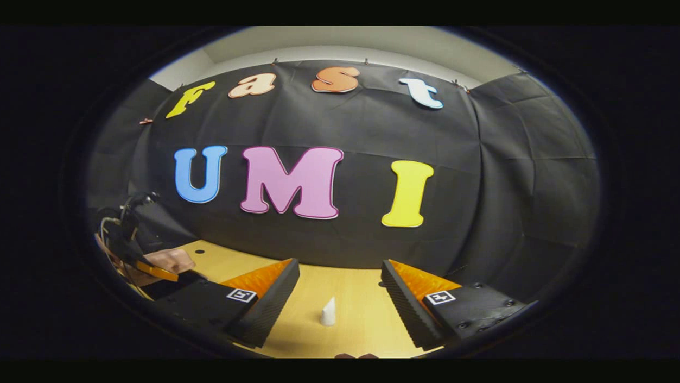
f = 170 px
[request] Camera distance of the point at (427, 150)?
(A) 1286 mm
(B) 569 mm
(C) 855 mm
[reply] B
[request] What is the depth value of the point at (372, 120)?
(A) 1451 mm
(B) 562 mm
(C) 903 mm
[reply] B
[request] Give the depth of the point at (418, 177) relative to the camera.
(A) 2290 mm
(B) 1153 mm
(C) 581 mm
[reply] C
